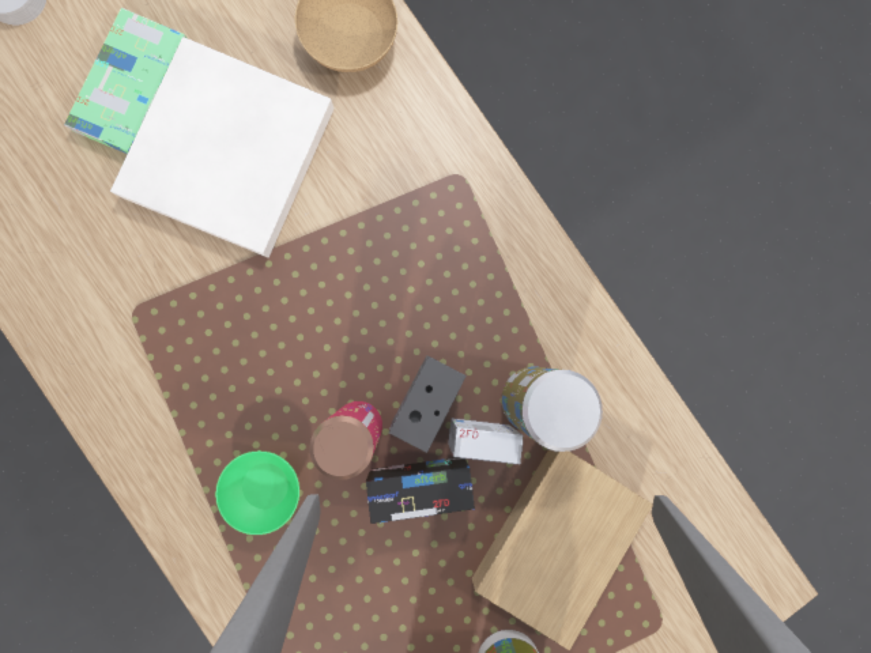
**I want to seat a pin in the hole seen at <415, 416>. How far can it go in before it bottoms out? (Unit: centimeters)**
0.9 cm

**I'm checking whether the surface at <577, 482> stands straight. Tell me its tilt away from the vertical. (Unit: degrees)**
90°

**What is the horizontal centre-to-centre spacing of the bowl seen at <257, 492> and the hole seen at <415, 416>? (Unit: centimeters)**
18.1 cm

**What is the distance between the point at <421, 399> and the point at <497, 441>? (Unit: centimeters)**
8.5 cm

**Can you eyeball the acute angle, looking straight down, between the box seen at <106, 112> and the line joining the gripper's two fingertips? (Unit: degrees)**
67°

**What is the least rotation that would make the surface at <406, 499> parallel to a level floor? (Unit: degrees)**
0°

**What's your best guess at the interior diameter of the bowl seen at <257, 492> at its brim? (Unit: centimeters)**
8.2 cm

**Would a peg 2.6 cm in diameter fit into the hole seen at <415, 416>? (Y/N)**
N

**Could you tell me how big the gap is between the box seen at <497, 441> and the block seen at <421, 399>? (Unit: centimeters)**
1.5 cm

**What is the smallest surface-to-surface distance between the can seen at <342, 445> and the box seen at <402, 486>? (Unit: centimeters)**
2.4 cm

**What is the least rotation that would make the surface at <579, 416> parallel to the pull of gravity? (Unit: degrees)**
90°

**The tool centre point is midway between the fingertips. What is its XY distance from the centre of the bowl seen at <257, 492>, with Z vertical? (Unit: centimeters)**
20.5 cm

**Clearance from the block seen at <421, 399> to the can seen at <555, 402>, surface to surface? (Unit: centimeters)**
5.2 cm

